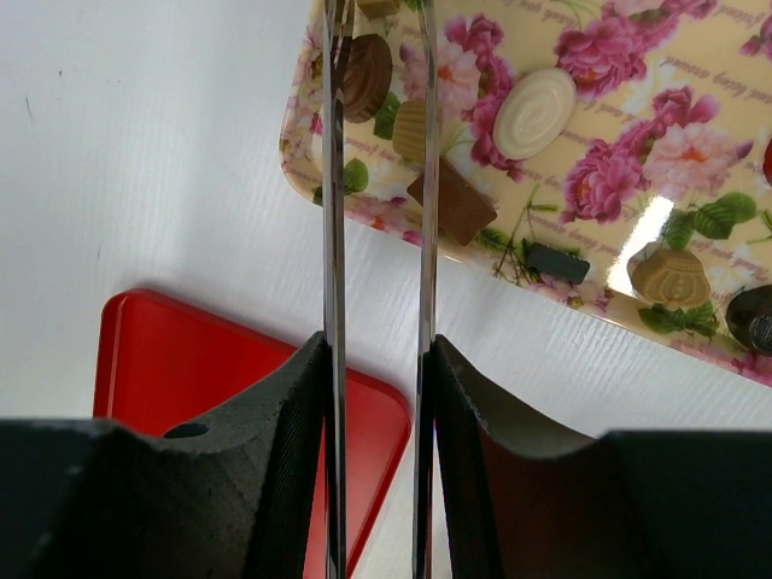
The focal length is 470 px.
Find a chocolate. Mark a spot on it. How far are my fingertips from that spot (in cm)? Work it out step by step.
Where the fingertips would meet: at (378, 346), depth ≈ 14.9 cm
Chocolate: at (368, 71), depth ≈ 19.7 cm
Forward = object depth - fingertip depth = 19.7 - 14.9 = 4.8 cm
Right of the fingertips ≈ -0.5 cm
Down from the fingertips ≈ -10.9 cm
Total distance = √(forward² + right² + down²) = √(4.8² + (-0.5)² + (-10.9)²) = 11.9 cm
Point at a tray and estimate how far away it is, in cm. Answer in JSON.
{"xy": [655, 162], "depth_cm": 19.2}
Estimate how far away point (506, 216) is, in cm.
21.2
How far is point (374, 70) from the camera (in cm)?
19.8
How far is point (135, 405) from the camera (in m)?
0.295
